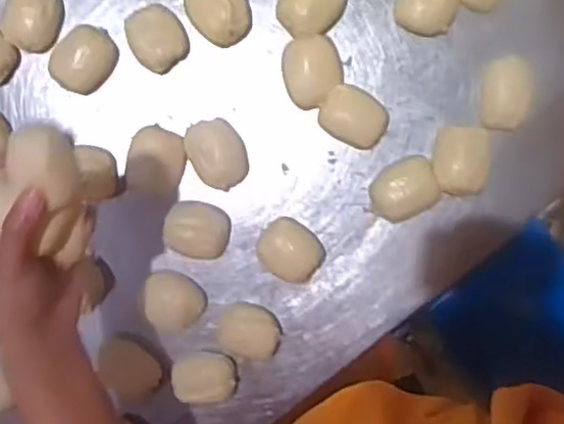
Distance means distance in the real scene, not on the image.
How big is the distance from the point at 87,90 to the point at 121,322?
21.9 centimetres

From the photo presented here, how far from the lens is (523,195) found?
61.4 centimetres

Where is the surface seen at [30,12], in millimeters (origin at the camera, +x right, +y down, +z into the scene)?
(-226, -178, 597)

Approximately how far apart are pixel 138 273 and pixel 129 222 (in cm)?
5.1

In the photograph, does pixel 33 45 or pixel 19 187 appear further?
pixel 33 45

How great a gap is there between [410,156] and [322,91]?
0.10 metres

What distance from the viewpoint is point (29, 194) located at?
39.8 centimetres

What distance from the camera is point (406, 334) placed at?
0.73 meters

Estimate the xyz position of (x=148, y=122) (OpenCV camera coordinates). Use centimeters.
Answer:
(-12.3, -8.3, 61.9)

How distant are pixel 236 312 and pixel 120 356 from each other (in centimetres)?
28.8

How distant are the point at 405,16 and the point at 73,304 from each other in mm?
364

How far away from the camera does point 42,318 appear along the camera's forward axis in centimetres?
43.9

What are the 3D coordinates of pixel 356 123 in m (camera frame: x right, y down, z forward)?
(0.065, -0.077, 0.595)

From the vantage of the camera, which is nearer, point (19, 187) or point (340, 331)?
point (19, 187)

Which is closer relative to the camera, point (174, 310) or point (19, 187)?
point (19, 187)

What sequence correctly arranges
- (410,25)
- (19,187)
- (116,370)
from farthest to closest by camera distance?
(116,370)
(410,25)
(19,187)

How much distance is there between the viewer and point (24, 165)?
1.293 feet

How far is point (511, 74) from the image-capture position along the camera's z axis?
0.59m

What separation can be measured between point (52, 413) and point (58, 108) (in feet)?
0.92

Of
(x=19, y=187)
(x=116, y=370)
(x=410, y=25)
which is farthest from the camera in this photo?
(x=116, y=370)

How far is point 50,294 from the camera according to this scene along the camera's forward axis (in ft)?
1.44

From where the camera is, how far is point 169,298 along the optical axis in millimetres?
602

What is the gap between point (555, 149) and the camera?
61.2 centimetres
